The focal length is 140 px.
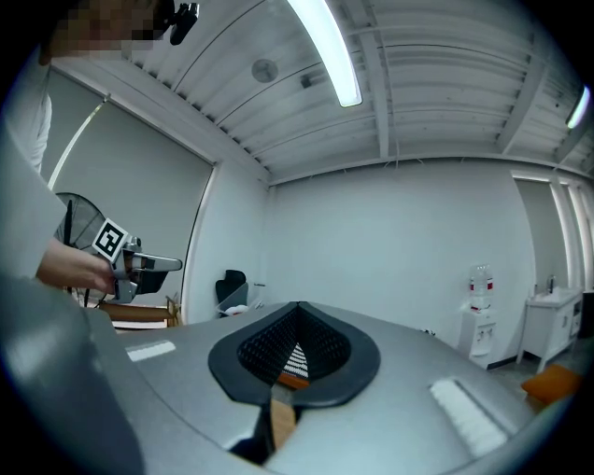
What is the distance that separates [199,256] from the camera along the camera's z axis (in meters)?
1.437

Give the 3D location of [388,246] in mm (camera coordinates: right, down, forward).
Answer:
(1039, 112, 1454)

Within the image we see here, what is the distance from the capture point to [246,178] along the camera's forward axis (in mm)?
2077

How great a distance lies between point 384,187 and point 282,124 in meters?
1.529

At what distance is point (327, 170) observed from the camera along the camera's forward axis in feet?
6.377

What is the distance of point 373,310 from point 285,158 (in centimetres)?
241.2

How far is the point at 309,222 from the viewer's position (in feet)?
6.663

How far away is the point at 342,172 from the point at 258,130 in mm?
1348

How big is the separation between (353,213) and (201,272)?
6.574 feet

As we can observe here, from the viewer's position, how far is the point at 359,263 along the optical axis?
61.88 inches

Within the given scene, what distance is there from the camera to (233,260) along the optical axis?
183.8cm

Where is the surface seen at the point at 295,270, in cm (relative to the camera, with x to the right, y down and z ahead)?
(-1.9, 45.5, 194.0)

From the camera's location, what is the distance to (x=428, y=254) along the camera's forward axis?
3.969ft

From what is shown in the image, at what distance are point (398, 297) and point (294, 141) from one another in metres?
2.309

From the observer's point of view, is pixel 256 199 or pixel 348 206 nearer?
pixel 348 206

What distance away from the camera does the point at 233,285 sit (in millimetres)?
1717

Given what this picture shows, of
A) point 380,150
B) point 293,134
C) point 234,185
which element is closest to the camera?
point 380,150

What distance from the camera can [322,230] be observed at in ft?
6.238

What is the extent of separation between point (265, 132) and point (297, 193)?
41.15 inches

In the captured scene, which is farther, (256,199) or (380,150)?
(256,199)

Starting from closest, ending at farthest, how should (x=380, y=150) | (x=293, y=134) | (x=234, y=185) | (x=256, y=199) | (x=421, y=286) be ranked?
(x=421, y=286), (x=380, y=150), (x=293, y=134), (x=234, y=185), (x=256, y=199)

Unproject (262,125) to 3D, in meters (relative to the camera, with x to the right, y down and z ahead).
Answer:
(-0.434, -1.415, 1.475)

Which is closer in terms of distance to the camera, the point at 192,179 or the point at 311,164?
the point at 192,179
